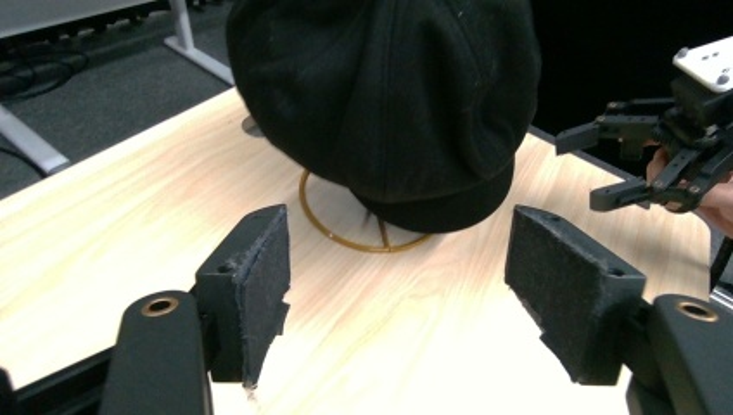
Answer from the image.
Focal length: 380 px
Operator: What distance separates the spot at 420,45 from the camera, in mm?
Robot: 201
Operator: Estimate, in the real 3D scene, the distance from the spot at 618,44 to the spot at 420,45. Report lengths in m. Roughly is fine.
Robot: 1.23
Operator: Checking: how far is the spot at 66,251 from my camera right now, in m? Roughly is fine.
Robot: 0.32
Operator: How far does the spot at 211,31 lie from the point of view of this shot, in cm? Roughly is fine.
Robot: 190
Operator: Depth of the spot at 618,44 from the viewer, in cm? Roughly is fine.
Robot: 111
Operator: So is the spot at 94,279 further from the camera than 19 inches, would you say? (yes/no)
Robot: no
